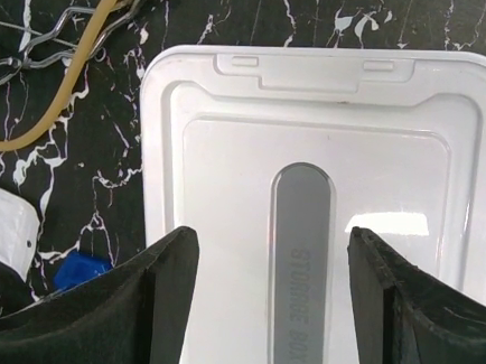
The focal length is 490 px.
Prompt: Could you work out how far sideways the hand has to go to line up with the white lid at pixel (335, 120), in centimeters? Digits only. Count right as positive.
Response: 3.0

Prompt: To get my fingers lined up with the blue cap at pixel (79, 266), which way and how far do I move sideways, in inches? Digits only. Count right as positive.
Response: -5.7

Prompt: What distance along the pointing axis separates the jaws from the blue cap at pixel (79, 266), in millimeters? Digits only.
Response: 96

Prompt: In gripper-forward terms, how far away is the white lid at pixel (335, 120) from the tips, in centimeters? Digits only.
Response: 10.7

